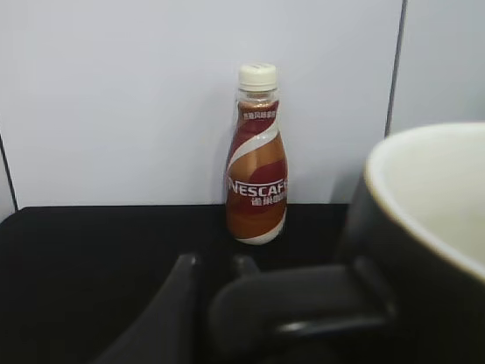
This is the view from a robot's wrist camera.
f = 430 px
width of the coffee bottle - 2 inches
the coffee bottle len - 6 inches
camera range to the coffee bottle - 15 inches
